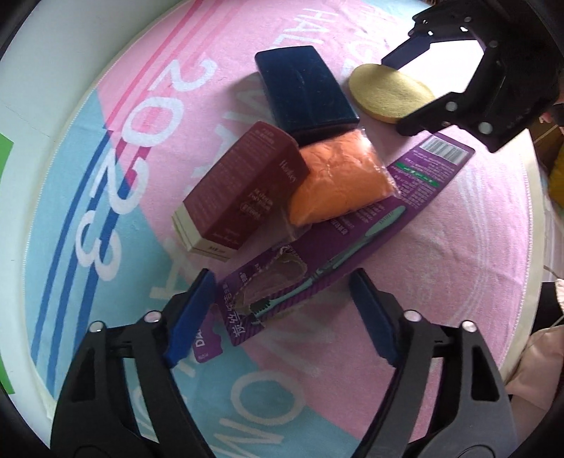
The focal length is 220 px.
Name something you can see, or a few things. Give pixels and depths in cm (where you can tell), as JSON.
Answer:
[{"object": "dark navy hard case", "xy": [304, 88], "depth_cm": 12.3}, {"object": "torn purple cardboard toothbrush package", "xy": [338, 242], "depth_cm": 10.8}, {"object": "dark red cardboard carton", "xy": [243, 190], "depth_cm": 8.9}, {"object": "pale worktop", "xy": [42, 88]}]

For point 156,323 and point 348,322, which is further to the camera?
point 348,322

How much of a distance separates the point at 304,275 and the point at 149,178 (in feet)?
0.419

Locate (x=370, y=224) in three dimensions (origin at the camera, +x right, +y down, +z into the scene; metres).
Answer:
(0.046, 0.002, 0.108)

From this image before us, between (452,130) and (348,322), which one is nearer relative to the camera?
(348,322)

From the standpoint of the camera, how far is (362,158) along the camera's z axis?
0.363 ft

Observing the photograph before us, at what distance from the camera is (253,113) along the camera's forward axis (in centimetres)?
14.3

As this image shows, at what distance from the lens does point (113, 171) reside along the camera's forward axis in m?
0.141

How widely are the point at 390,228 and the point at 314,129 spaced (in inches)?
2.74

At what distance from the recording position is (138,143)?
14.4 centimetres

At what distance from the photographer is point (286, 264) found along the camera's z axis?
108mm

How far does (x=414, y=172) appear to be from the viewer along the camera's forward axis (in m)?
0.120

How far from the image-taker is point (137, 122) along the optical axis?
15.0 centimetres

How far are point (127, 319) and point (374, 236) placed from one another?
0.564 ft

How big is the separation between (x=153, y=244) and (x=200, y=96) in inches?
4.81

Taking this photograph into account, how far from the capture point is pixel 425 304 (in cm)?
11.1

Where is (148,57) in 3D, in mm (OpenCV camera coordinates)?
(-169, -204, 175)

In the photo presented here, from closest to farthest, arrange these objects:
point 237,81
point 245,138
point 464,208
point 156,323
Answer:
1. point 156,323
2. point 245,138
3. point 464,208
4. point 237,81
